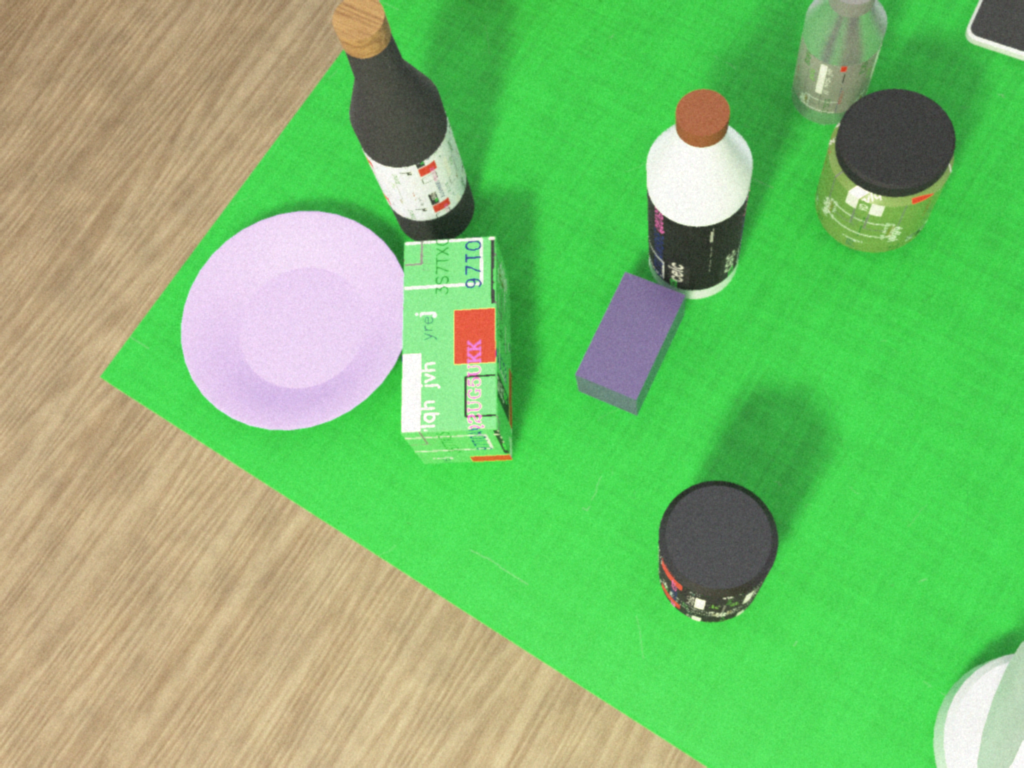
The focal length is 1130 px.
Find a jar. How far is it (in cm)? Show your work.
Position in the image: (885, 170)
Endpoints: (847, 245), (919, 93)
Apparent size = sqrt((919 - 847)^2 + (245 - 93)^2) = 168 px
Physical size ≈ 11.1 cm
Depth = focal length * physical size / apparent size = 1130 * 11.1 / 168 = 74.7 cm
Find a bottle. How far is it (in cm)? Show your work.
Position in the image: (697, 197)
Endpoints: (647, 194), (748, 194)
Apparent size = 748 - 647 = 101 px
Physical size ≈ 6.1 cm
Depth = focal length * physical size / apparent size = 1130 * 6.1 / 101 = 68.2 cm
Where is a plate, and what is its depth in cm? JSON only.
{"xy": [294, 320], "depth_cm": 83.2}
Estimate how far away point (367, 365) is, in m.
0.80
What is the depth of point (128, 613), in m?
1.50
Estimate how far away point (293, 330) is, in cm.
82.9
